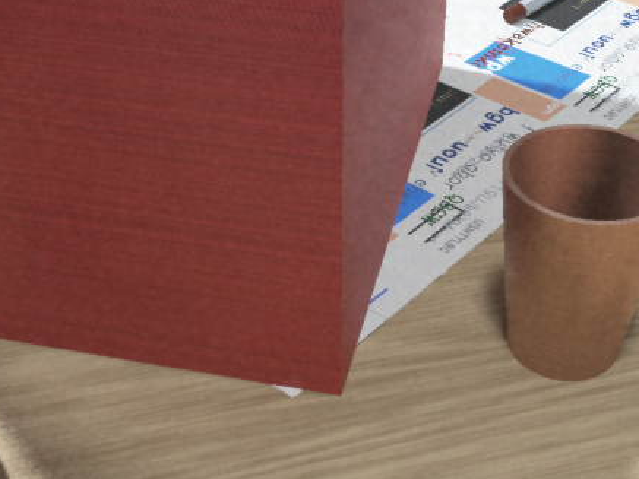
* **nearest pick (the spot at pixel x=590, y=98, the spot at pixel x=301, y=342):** spot at pixel x=301, y=342
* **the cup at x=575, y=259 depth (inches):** 19
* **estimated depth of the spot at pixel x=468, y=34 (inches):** 31
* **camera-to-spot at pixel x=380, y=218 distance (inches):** 23
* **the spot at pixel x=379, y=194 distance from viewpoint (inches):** 22
